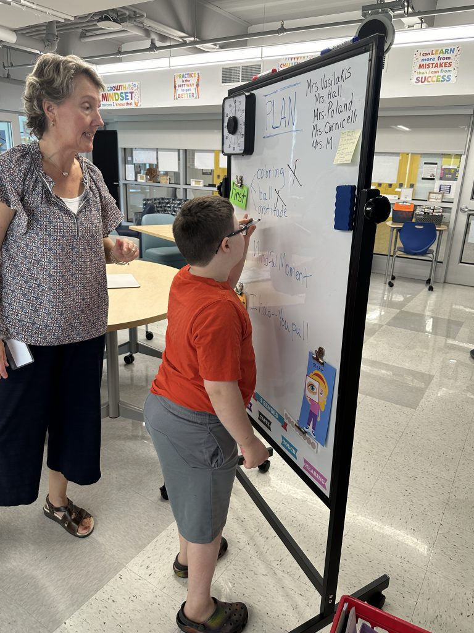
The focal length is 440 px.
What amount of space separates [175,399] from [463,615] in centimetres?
129

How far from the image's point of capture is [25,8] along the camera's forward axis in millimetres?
4355

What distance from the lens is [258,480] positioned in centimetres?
221

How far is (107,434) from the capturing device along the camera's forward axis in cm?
256

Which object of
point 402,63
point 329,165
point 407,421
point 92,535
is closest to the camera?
point 329,165

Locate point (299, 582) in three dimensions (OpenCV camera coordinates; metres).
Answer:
(0.23, 0.99, 1.64)

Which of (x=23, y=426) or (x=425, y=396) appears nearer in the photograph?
(x=23, y=426)

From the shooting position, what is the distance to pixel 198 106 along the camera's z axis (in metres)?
6.83

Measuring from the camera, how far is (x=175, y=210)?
8.17 metres

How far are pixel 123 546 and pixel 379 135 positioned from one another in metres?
6.45

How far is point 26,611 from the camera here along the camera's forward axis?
1.49 m

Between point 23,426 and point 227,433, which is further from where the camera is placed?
point 23,426

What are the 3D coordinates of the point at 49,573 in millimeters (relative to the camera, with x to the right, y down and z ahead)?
(-698, 954, 1638)

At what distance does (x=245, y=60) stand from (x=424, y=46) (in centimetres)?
221

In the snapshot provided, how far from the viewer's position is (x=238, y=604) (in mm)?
1478

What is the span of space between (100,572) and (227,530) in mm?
525

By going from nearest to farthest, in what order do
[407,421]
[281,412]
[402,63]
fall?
[281,412], [407,421], [402,63]

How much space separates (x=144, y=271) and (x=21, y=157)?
1.80 m

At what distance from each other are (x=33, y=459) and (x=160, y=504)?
646 mm

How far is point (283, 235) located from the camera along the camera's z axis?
53.6 inches

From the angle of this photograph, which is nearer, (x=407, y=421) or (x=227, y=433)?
(x=227, y=433)

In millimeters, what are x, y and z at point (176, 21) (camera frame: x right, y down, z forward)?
(-816, -3998, 5984)

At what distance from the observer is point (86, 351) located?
1611mm
